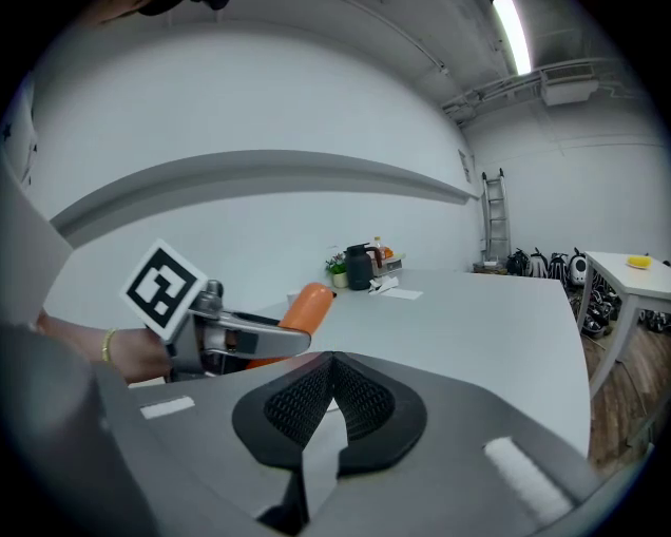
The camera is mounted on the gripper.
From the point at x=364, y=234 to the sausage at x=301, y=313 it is 0.937 meters.
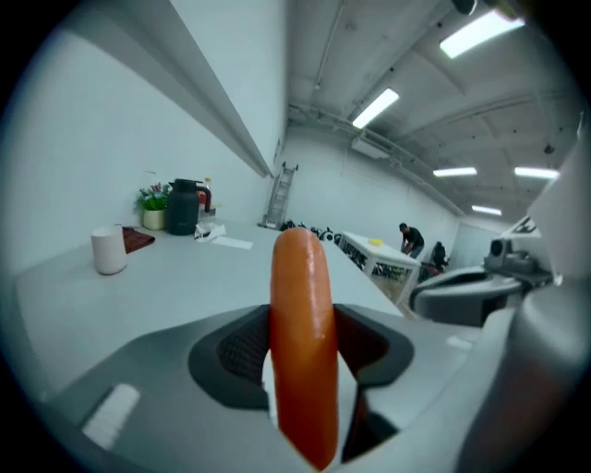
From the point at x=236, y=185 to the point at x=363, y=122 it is 2.461 meters.
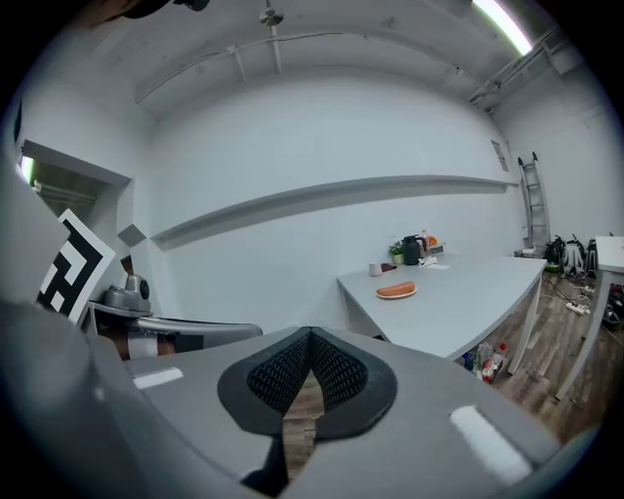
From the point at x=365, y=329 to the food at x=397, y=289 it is 0.839 meters.
